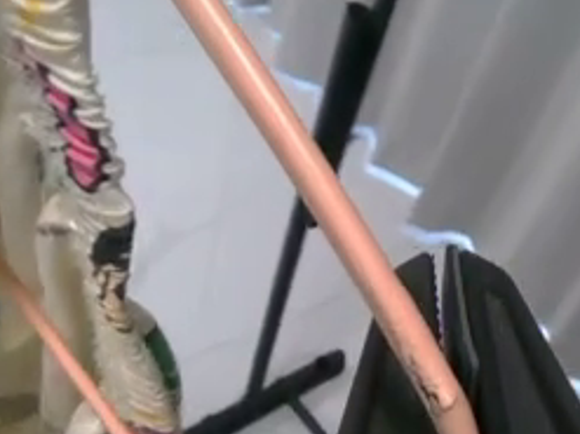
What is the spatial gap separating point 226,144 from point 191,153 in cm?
8.5

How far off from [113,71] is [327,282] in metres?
0.70

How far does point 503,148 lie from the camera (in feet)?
4.75

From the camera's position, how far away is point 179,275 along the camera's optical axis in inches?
55.80

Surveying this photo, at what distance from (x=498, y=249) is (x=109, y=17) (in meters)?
1.06

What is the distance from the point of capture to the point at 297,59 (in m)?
1.87

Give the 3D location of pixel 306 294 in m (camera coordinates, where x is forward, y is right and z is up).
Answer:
(1.440, 0.033, -0.147)

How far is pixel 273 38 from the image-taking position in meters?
1.95

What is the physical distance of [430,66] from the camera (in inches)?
60.13

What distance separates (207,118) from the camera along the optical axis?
172.2 centimetres

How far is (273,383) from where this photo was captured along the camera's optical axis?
4.140 feet

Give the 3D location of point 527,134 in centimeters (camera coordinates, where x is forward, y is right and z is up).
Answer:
(140.6, 44.3, 15.3)

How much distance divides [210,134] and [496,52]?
0.64 meters

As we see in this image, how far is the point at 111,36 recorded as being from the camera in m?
1.85

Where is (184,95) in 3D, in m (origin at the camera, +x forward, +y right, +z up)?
(1.761, -0.227, 0.265)

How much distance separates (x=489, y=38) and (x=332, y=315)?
57.7 cm

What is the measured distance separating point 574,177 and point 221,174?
701 millimetres

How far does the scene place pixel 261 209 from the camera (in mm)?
1568
